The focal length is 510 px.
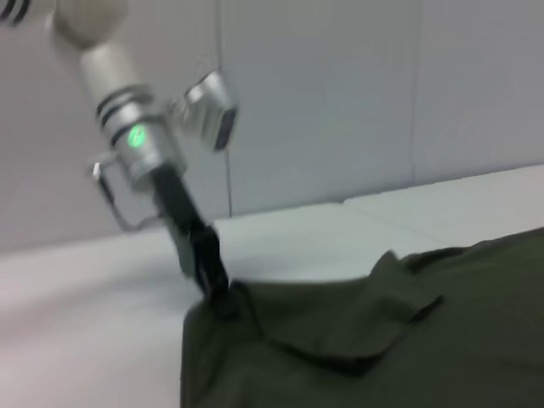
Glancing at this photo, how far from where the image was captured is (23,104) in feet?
2.407

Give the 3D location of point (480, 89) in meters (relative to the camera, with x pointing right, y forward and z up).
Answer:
(0.423, 1.081, 0.240)

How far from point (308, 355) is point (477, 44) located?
0.854 meters

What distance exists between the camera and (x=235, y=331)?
0.474 metres

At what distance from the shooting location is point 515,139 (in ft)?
3.780

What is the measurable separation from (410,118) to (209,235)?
64.0cm

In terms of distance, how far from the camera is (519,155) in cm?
116.8

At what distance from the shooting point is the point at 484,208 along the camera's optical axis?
2.835 ft

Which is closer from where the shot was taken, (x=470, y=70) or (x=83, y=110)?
(x=83, y=110)

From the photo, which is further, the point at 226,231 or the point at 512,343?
the point at 226,231

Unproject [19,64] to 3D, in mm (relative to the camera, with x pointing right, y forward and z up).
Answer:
(-357, 720, 195)

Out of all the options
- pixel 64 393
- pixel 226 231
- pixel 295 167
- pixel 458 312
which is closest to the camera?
pixel 64 393

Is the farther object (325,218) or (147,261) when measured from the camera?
(325,218)

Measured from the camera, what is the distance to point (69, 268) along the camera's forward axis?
70.1 centimetres

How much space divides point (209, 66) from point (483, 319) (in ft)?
1.875

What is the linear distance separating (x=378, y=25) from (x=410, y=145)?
9.64 inches

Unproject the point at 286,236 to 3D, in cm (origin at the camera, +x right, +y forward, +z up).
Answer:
(1.4, 78.1, -4.8)

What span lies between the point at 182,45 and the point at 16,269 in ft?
1.342

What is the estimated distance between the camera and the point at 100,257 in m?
0.734

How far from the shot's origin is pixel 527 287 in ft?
1.776

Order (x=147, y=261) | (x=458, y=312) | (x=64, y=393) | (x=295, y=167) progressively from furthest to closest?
(x=295, y=167)
(x=147, y=261)
(x=458, y=312)
(x=64, y=393)

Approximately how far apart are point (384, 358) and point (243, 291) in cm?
17.9

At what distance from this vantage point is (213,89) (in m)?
0.546
